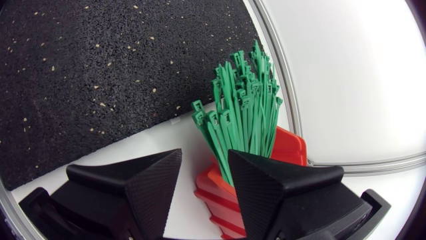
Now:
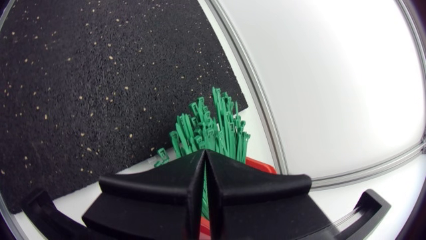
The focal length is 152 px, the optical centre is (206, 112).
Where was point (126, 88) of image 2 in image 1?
[152, 38]
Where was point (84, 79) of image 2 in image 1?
[104, 27]
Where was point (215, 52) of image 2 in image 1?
[243, 18]
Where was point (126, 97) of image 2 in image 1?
[152, 47]
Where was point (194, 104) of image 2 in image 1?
[237, 54]
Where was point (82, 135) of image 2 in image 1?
[95, 87]
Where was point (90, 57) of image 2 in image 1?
[111, 5]
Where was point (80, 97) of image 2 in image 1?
[97, 45]
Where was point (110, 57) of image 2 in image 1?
[135, 6]
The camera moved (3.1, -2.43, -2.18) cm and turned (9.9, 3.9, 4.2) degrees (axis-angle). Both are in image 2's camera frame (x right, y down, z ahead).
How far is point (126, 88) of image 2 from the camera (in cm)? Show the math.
Match in image 1: (152, 38)
Lens distortion: too large to triangulate
Estimated depth ≈ 20.3 cm
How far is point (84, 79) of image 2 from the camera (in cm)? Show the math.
Match in image 1: (104, 27)
Lens distortion: too large to triangulate
Estimated depth ≈ 15.7 cm
